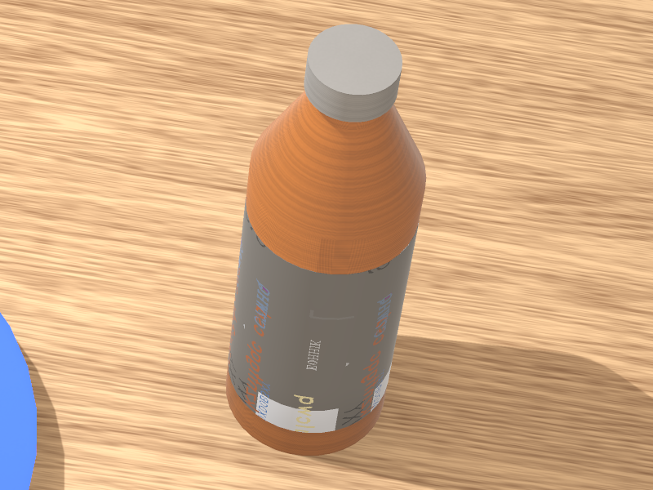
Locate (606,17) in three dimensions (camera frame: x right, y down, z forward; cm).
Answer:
(11.7, -9.5, 108.8)

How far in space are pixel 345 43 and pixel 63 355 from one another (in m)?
0.201

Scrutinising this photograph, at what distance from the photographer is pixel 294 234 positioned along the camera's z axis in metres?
0.843

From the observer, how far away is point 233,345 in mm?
922

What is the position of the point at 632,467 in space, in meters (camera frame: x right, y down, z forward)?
(0.112, 0.081, 0.948)

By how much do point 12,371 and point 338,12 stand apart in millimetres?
238

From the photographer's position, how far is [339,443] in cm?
93.7

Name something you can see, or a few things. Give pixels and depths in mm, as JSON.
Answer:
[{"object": "bottle", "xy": [326, 251], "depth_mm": 844}]

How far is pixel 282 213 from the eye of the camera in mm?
841

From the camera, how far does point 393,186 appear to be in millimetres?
838

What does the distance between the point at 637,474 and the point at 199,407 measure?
0.531 feet

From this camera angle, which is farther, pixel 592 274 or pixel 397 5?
pixel 397 5

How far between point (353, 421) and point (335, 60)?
16.8cm

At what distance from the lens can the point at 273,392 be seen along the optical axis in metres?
0.913

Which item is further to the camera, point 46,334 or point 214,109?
point 214,109

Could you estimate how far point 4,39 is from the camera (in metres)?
1.049

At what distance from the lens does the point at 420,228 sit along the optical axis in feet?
3.309

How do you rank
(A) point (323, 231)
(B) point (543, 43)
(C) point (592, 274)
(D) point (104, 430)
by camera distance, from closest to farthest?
1. (A) point (323, 231)
2. (D) point (104, 430)
3. (C) point (592, 274)
4. (B) point (543, 43)
